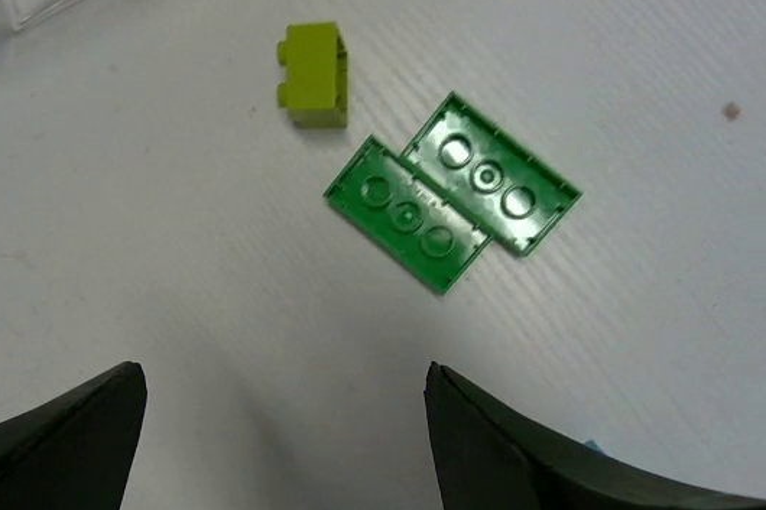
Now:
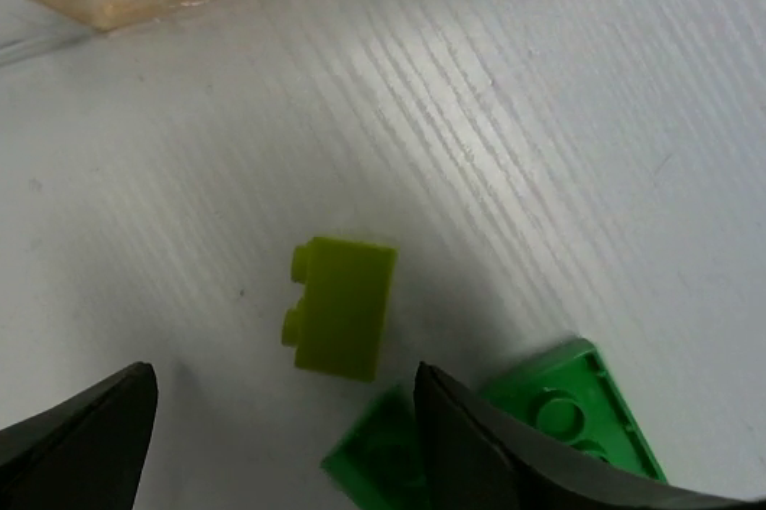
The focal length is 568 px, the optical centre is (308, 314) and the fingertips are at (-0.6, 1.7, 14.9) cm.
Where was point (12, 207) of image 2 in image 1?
[98, 88]
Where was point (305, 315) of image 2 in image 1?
[290, 85]
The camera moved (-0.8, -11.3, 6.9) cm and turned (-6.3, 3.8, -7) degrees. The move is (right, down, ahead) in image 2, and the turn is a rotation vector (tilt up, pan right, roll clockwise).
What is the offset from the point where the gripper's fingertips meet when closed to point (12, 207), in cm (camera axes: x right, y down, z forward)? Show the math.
Match in image 1: (98, 88)
Lens distortion: small
With the camera's turn undone = (98, 88) rotated by (6.3, -3.8, 7) degrees = (77, -24)
Disparity in y = -24 - 207 = -231 px
Pixels from centre = -24 - 314 = -338 px
Depth = (focal length * move down - pixels from centre * move ahead) / disparity = (568 * (-11.3) - (-338) * 6.9) / (-231) = (-6418.4 - (-2332.2)) / (-231) = -4086.2 / (-231) = 17.7 cm
Right of the camera = (x - centre x) * depth / focal length = (12 - 308) * 17.7 / 568 = -9.2 cm
Down from the camera = (y - centre y) * depth / focal length = (207 - 314) * 17.7 / 568 = -3.3 cm
From the fingertips = (right, down, depth) - fingertips = (-9.2, -3.3, 17.7) - (-0.6, 1.7, 14.9) = (-8.6, -5.0, 2.8) cm
Would the fingertips close on that exact spot? no
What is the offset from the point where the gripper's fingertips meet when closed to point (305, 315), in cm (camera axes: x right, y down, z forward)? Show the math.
Match in image 1: (290, 85)
Lens distortion: small
With the camera's turn undone = (290, 85) rotated by (6.3, -3.8, 7) degrees = (284, 5)
Disparity in y = 5 - 315 = -310 px
Pixels from centre = 5 - 314 = -309 px
Depth = (focal length * move down - pixels from centre * move ahead) / disparity = (568 * (-11.3) - (-309) * 6.9) / (-310) = (-6418.4 - (-2132.1)) / (-310) = -4286.3 / (-310) = 13.8 cm
Right of the camera = (x - centre x) * depth / focal length = (305 - 308) * 13.8 / 568 = -0.1 cm
Down from the camera = (y - centre y) * depth / focal length = (315 - 314) * 13.8 / 568 = 0.0 cm
From the fingertips = (right, down, depth) - fingertips = (-0.1, 0.0, 13.8) - (-0.6, 1.7, 14.9) = (0.5, -1.7, -1.1) cm
Would the fingertips close on that exact spot? no
